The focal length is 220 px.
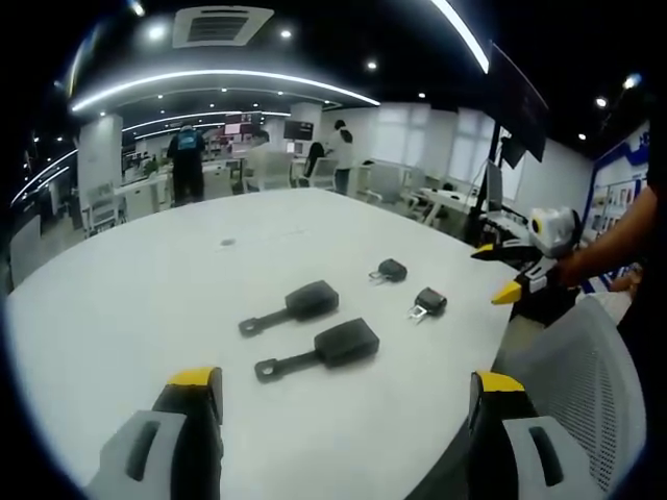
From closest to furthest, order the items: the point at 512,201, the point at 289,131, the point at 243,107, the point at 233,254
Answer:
the point at 233,254 → the point at 512,201 → the point at 289,131 → the point at 243,107

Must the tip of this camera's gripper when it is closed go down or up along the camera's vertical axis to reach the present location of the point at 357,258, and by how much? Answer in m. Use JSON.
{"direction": "up", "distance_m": 0.082}

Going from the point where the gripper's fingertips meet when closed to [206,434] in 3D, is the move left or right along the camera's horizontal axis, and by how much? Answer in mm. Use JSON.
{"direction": "left", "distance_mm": 51}

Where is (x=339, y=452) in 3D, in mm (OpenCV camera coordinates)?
(-4, 175, 157)

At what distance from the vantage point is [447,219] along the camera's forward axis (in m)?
2.559

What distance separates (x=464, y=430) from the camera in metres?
0.174

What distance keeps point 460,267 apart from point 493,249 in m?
0.233

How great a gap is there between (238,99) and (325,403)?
20.567 feet

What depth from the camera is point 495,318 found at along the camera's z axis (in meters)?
0.363

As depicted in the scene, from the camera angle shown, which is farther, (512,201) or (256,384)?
(512,201)

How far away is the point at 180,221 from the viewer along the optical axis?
633 millimetres

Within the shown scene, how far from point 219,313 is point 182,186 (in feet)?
8.124

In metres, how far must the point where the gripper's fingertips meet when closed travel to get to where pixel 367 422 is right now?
0.128

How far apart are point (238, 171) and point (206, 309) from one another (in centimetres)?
315.3

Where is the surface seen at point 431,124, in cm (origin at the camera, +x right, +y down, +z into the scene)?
(196.8, -321.7, 386.8)

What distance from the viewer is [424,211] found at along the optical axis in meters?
2.641

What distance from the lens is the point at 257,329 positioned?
0.936ft

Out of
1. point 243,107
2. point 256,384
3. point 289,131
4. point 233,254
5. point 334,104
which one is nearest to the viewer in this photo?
point 256,384

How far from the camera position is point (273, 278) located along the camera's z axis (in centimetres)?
40.2

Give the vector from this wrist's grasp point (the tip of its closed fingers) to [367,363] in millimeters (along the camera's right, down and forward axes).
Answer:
(27, 61, 147)

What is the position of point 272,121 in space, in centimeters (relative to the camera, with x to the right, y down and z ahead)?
(-196.5, -408.3, 489.3)

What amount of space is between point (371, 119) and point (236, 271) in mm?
6007

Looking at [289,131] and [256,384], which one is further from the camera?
[289,131]

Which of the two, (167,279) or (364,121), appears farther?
(364,121)

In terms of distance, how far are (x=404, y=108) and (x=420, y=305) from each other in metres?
5.586

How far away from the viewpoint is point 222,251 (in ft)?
1.535

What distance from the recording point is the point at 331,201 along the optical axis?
3.299ft
